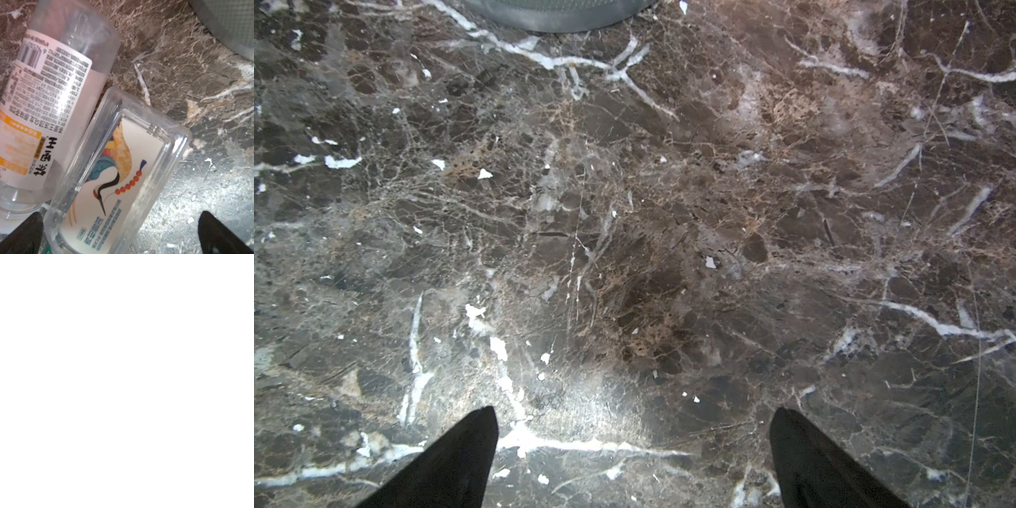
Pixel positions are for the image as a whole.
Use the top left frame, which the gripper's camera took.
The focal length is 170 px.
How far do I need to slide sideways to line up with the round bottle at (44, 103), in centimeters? 4.2 to the left
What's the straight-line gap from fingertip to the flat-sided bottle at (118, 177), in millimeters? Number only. 23
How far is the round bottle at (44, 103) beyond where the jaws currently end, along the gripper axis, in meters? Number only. 0.031
